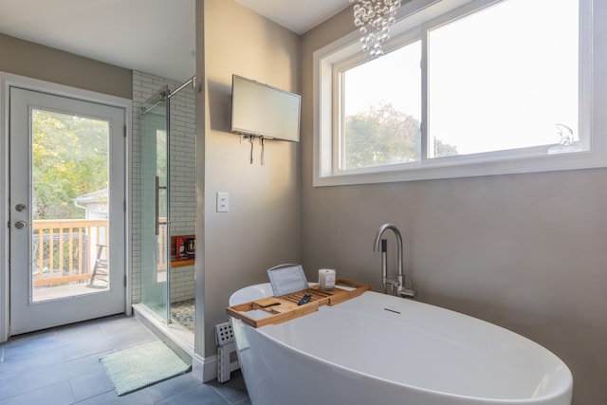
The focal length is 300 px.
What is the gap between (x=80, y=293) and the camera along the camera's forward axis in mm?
2836

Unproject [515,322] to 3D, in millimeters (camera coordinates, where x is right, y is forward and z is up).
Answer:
(993, 1426, -560)

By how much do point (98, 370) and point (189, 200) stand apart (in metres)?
1.65

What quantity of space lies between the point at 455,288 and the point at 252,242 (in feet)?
4.33

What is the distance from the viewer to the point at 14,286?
253 centimetres

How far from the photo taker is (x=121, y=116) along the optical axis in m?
3.05

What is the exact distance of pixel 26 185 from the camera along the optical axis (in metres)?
2.56

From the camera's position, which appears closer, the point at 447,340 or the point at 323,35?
the point at 447,340

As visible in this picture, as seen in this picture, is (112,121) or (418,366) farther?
(112,121)

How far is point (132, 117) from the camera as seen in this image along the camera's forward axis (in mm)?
3082

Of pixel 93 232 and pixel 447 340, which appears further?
pixel 93 232

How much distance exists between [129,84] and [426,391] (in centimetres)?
351

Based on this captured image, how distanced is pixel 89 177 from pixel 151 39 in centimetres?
139

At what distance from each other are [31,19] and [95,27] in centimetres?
41

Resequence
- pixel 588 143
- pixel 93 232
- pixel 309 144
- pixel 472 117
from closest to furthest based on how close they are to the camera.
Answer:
pixel 588 143 → pixel 472 117 → pixel 309 144 → pixel 93 232

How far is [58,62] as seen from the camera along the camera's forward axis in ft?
8.86

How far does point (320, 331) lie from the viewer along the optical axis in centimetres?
162

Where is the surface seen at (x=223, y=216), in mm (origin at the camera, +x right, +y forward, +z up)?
(-533, 2023, -95)

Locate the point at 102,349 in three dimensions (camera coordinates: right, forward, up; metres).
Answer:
(-1.53, 2.32, -1.12)

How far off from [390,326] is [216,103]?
168 cm

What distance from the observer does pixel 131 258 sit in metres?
3.08

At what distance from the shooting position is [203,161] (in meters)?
1.94

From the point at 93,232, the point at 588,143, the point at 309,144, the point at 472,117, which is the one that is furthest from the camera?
the point at 93,232
